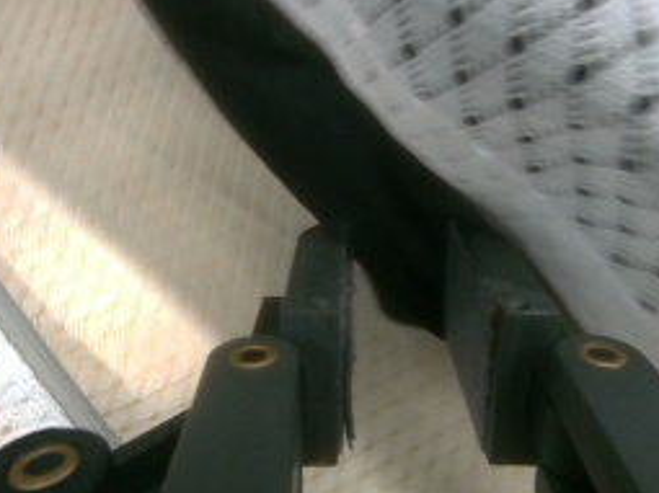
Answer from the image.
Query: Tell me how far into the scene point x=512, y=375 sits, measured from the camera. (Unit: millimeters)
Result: 74
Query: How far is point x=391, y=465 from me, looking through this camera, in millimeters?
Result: 142
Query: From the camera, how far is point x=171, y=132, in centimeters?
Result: 16.7
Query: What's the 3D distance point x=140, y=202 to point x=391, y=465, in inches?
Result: 3.8
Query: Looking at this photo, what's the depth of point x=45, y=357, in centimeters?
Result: 14.1
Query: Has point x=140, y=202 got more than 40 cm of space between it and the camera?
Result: no
